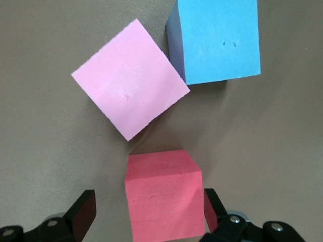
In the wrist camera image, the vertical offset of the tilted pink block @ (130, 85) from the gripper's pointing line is 8.8 cm up.
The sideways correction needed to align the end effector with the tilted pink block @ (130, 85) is 1.2 cm left.
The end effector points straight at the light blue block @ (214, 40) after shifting 4.8 cm right and 12.0 cm up.
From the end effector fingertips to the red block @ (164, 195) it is 1.4 cm.
